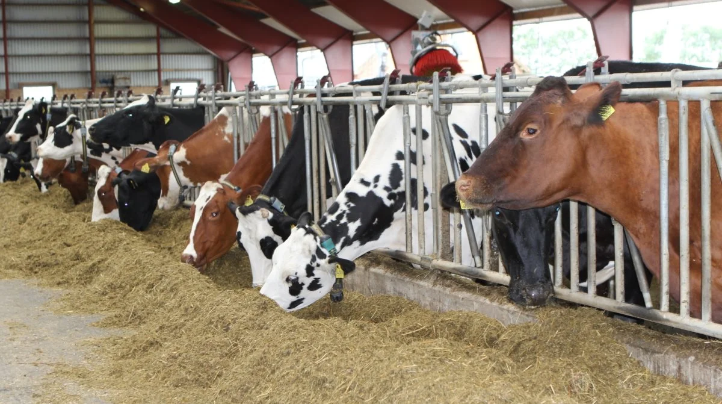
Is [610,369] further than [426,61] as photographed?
No

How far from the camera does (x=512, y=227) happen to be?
471 centimetres

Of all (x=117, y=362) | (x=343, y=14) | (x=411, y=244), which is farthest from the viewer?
(x=343, y=14)

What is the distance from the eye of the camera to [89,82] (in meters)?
37.6

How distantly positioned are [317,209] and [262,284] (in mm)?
862

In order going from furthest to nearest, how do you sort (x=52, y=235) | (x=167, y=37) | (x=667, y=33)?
(x=167, y=37), (x=667, y=33), (x=52, y=235)

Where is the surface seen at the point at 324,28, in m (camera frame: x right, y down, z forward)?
(-1.35, -6.45, 30.03)

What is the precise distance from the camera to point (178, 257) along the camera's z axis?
8.14m

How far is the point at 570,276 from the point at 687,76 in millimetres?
1495

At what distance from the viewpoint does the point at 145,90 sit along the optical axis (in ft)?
116

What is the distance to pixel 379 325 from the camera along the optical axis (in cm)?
514

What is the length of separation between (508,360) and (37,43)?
3715 centimetres

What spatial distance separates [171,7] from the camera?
36.5 metres

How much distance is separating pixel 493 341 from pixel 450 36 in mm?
22511

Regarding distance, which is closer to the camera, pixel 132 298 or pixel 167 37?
pixel 132 298

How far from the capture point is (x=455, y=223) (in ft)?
18.3

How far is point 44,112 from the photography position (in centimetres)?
1514

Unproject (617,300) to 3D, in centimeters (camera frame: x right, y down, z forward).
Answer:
(139, 54, 440)

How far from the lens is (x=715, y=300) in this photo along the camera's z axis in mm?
3939

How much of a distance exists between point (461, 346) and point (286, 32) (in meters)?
30.7

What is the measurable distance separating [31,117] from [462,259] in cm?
1156

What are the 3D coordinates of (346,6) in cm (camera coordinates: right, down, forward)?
(-46, -607, 2516)

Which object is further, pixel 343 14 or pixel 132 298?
pixel 343 14
